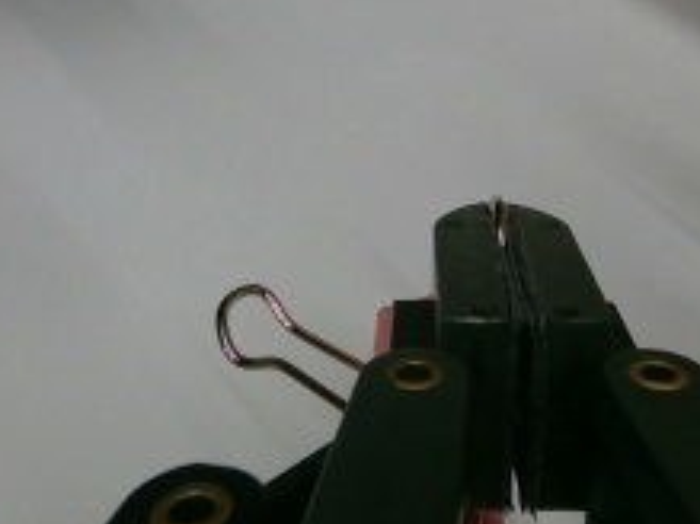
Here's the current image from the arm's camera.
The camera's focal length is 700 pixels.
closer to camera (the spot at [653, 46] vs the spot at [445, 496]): The spot at [445, 496].
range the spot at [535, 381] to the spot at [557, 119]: 14 cm.
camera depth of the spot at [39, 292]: 19 cm.
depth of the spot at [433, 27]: 23 cm.
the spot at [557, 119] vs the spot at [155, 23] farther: The spot at [155, 23].
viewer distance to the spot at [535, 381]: 8 cm.
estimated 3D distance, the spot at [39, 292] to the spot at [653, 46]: 20 cm.
